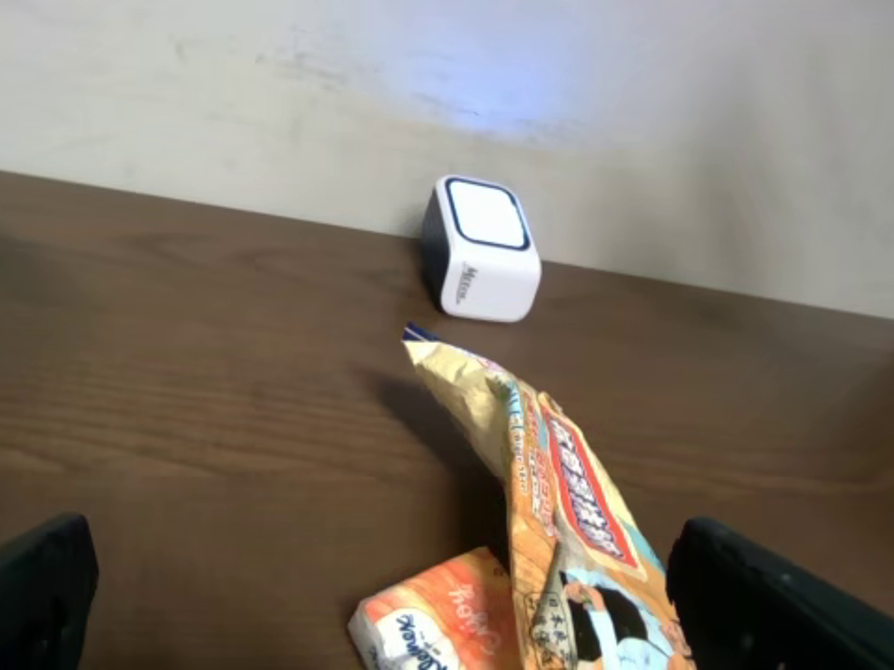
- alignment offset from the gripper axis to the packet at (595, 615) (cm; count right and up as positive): [8, -10]
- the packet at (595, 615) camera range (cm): 21
